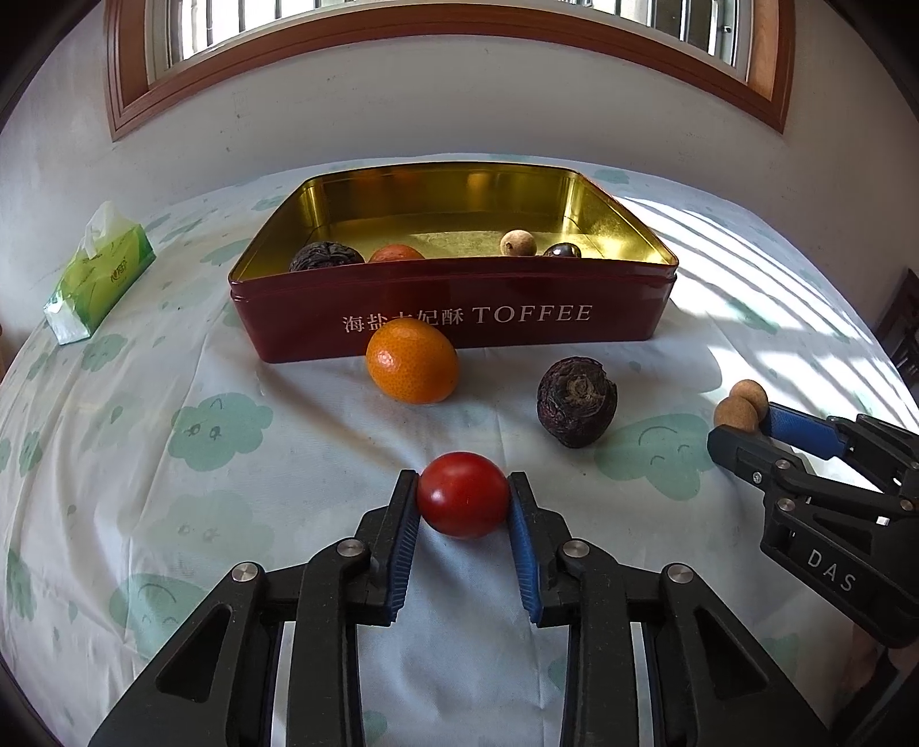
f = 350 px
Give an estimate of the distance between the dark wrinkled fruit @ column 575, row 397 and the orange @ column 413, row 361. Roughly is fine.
~65 mm

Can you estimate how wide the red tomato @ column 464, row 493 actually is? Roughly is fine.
~29 mm

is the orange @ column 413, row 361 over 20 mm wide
yes

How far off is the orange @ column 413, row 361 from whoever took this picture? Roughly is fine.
~135 mm

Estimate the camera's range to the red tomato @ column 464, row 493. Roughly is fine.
~101 mm

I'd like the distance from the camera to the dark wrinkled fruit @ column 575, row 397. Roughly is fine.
~134 mm

